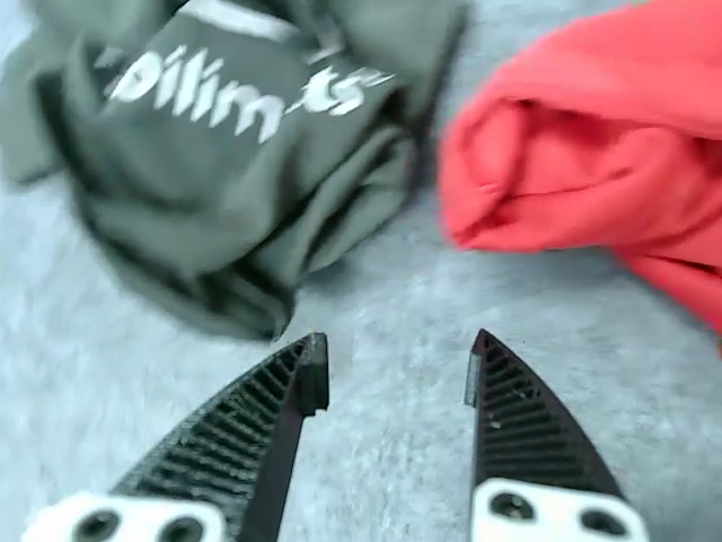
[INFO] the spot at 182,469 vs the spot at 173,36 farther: the spot at 173,36
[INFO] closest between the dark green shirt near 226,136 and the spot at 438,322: the dark green shirt near 226,136
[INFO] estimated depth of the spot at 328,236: 7.4 inches
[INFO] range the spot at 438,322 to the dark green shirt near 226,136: 4.4 inches
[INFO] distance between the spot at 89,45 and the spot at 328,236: 4.3 inches
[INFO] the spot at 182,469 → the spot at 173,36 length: 5.4 inches
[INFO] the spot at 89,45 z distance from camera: 7.2 inches
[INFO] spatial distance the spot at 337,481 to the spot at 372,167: 5.5 inches
